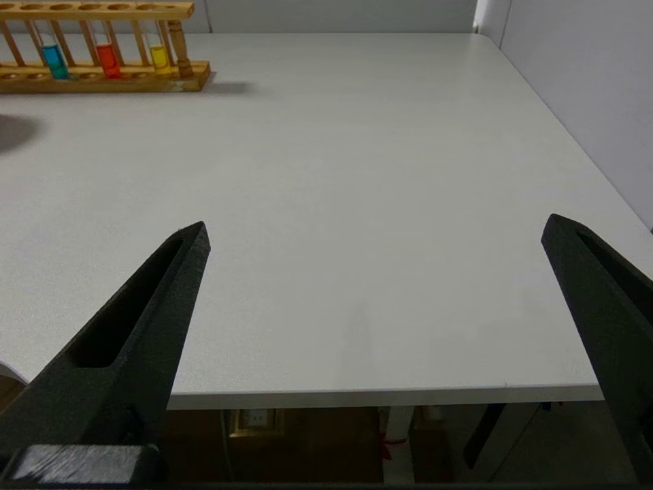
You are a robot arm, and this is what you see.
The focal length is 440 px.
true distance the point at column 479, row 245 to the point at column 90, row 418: 29cm
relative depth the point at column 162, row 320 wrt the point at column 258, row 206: -26cm
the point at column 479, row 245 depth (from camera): 31cm
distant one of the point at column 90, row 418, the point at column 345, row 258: the point at column 345, row 258
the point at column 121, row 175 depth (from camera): 39cm
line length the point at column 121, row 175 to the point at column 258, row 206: 13cm
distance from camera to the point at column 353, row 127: 45cm
